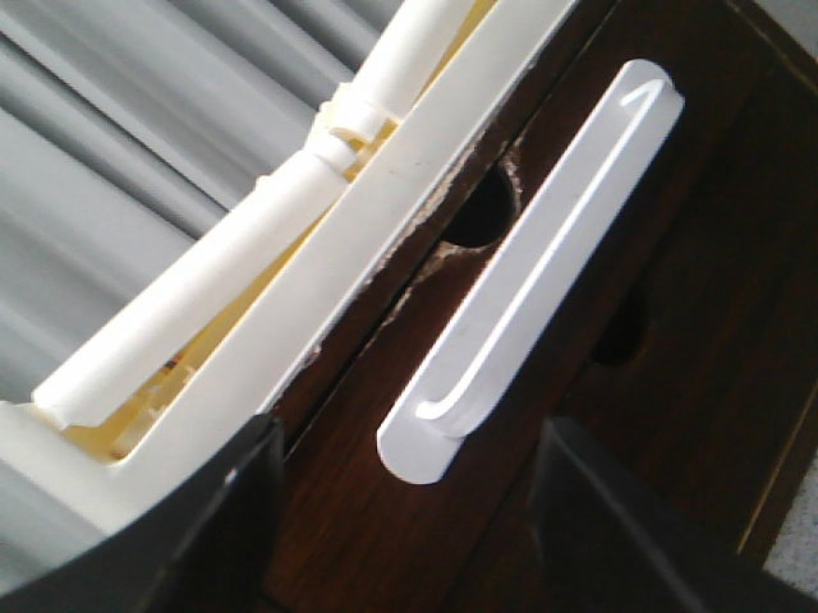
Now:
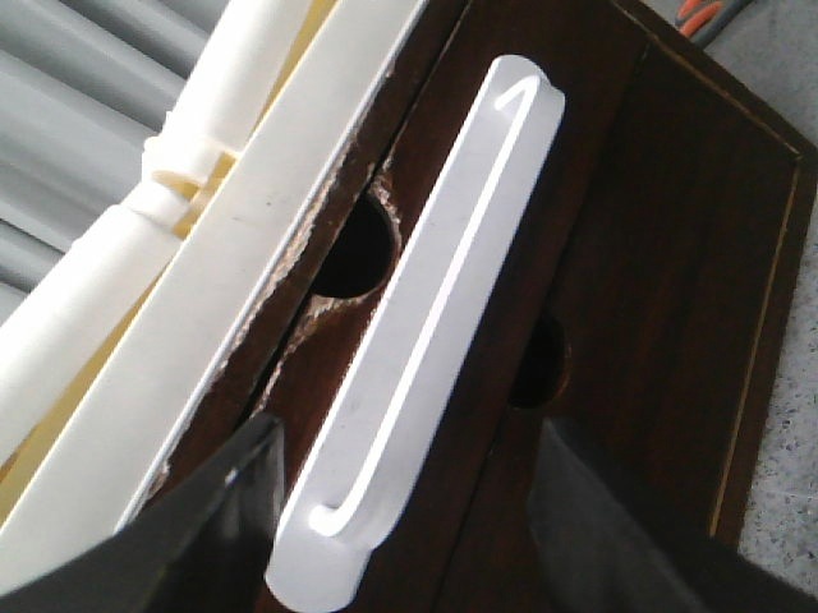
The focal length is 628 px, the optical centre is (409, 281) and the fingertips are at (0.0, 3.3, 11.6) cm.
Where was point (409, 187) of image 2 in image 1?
[534, 163]
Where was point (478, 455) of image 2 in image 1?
[557, 394]
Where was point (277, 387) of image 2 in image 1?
[405, 307]
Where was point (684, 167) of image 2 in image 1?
[791, 180]
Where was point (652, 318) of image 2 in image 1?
[735, 309]
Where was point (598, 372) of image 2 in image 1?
[676, 347]
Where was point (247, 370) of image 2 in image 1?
[385, 289]
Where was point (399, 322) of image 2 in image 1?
[508, 272]
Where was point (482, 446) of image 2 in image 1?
[561, 388]
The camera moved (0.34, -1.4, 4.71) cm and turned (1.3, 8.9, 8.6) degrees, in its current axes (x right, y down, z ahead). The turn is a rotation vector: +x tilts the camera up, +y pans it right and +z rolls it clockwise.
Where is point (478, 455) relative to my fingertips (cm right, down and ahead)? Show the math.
Same point in image 1: (557, 394)
Lens distortion: small
Corrected for the turn = (557, 394) rotated by (-1.3, -8.9, -8.6) degrees = (473, 390)
Parallax in y = 390 - 455 = -65 px
Pixels from centre = 390 - 281 = 109 px
Depth = (focal length * move down - pixels from centre * move ahead) / parallax = (628 * (-1.4) - 109 * 4.71) / (-65) = (-879.2 - 513.39) / (-65) = -1392.59 / (-65) = 21.4 cm
Right of the camera = (x - centre x) * depth / focal length = (478 - 409) * 21.4 / 628 = 2.4 cm
Down from the camera = (y - centre y) * depth / focal length = (455 - 281) * 21.4 / 628 = 5.9 cm
From the fingertips = (right, down, depth) - fingertips = (2.4, 5.9, 21.4) - (0.0, 3.3, 11.6) = (2.4, 2.6, 9.8) cm
Between the fingers? no
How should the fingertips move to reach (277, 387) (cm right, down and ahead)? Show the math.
Same point in image 1: (405, 307)
Lens distortion: small
Corrected for the turn = (405, 307) rotated by (-1.3, -8.9, -8.6) degrees = (312, 329)
Parallax in y = 329 - 387 = -58 px
Pixels from centre = 329 - 281 = 48 px
Depth = (focal length * move down - pixels from centre * move ahead) / parallax = (628 * (-1.4) - 48 * 4.71) / (-58) = (-879.2 - 226.08) / (-58) = -1105.28 / (-58) = 19.1 cm
Right of the camera = (x - centre x) * depth / focal length = (277 - 409) * 19.1 / 628 = -4.0 cm
Down from the camera = (y - centre y) * depth / focal length = (387 - 281) * 19.1 / 628 = 3.2 cm
From the fingertips = (right, down, depth) - fingertips = (-4.0, 3.2, 19.1) - (0.0, 3.3, 11.6) = (-4.0, -0.1, 7.5) cm
Between the fingers? no
